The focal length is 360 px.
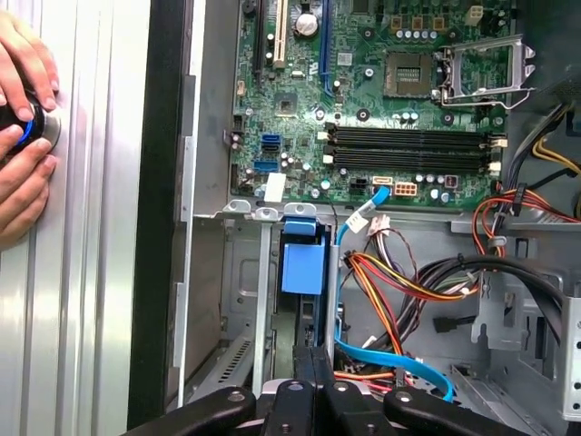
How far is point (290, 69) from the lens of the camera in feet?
1.085

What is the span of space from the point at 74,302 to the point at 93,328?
3.4 cm

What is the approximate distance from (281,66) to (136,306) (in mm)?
245

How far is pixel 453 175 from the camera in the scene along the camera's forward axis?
311 millimetres

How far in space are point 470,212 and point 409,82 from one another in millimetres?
130

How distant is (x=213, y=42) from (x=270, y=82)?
2.66 inches

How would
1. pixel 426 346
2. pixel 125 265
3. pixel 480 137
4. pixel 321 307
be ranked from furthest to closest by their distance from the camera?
pixel 125 265, pixel 426 346, pixel 480 137, pixel 321 307

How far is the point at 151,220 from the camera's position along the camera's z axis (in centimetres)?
18.1

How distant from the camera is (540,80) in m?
0.279

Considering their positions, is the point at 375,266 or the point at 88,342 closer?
the point at 375,266

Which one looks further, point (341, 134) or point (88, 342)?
point (88, 342)

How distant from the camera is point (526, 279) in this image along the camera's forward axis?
240 mm

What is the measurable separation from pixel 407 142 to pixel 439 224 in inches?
3.21

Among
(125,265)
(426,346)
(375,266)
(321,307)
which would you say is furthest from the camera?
(125,265)

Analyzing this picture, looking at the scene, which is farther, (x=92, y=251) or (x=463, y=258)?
(x=92, y=251)

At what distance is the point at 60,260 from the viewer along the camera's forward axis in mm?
371

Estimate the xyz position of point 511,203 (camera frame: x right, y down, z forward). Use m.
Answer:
(0.183, -0.016, 0.295)

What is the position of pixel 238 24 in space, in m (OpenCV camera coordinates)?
(-0.049, -0.187, 0.335)

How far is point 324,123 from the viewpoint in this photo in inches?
12.24

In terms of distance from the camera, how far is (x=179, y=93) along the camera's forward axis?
18.1 centimetres

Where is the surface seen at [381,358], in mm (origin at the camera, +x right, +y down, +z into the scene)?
(57, 85, 224)

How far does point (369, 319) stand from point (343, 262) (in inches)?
2.32

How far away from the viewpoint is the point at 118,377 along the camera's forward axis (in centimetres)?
36.7
